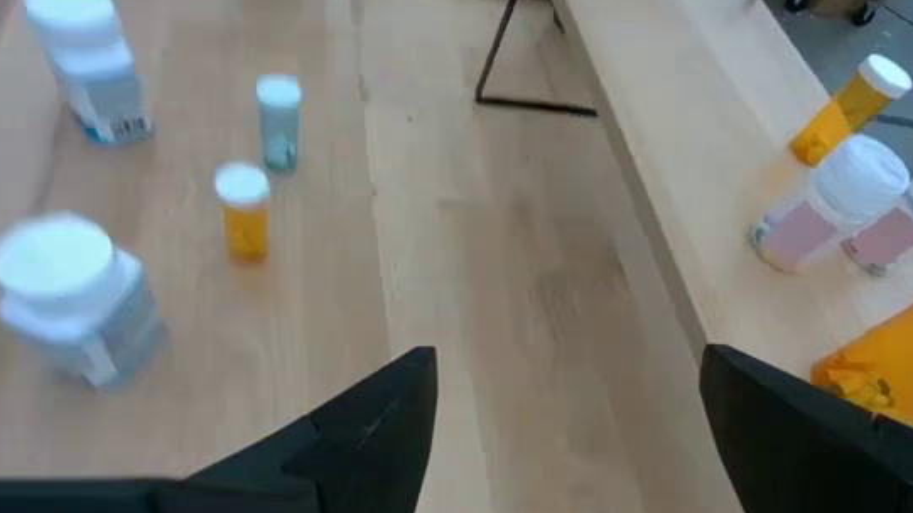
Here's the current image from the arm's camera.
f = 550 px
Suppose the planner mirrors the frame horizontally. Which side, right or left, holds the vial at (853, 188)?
Left.
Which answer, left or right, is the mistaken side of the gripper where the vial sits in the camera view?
Left.
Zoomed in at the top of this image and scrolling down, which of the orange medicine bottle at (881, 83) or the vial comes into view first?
The orange medicine bottle.
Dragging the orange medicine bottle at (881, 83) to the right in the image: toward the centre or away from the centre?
Away from the centre.
